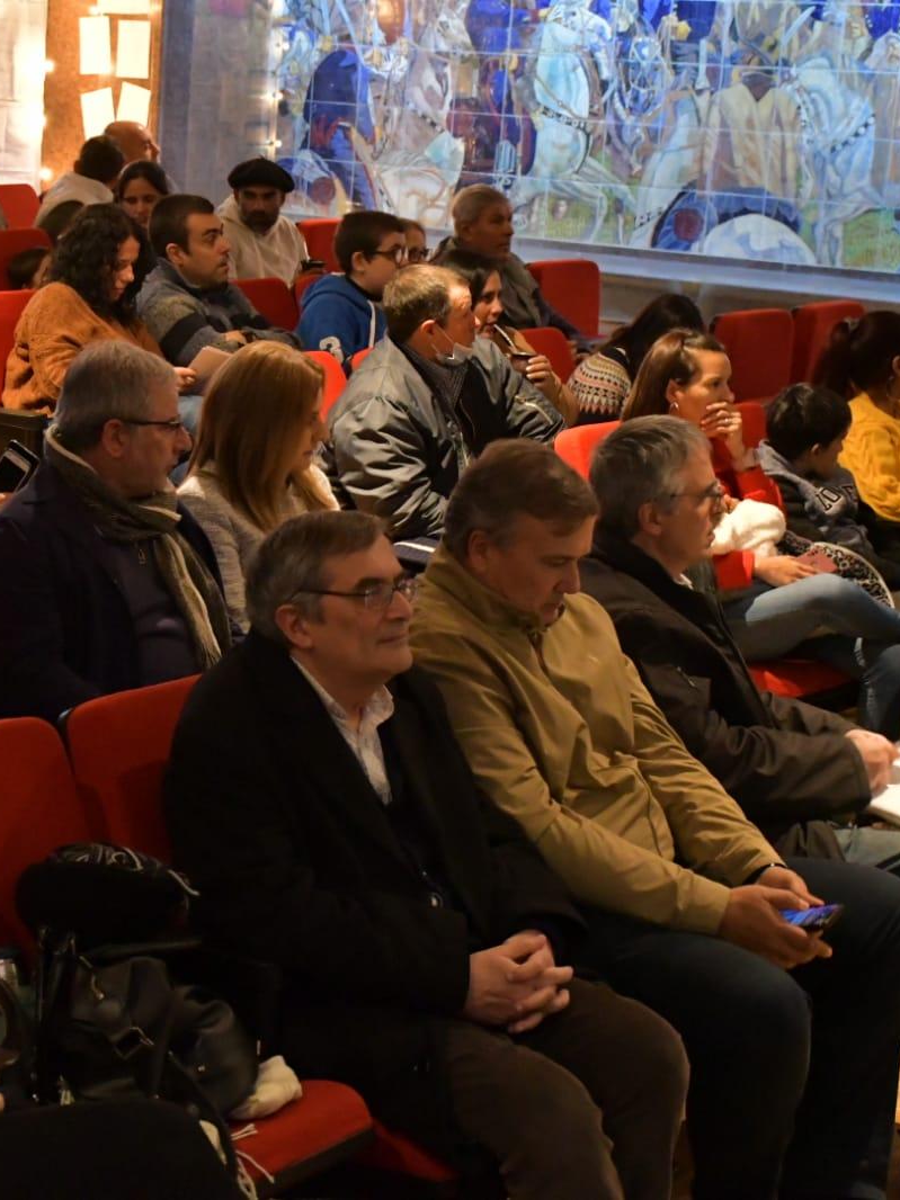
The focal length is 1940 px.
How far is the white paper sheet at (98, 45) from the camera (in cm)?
1214.1
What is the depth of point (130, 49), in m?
12.094
